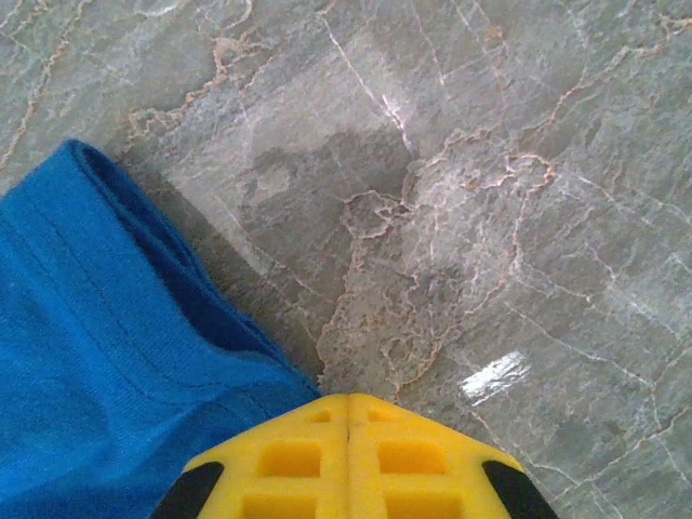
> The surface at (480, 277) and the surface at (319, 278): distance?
3.6cm
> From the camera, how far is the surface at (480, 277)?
9.5cm
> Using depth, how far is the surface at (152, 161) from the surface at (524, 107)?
8.0cm
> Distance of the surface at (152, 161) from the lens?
9.1cm
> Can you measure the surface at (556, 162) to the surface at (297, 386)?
7.5cm
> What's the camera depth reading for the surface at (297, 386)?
9.5cm
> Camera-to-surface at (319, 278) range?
9.5cm
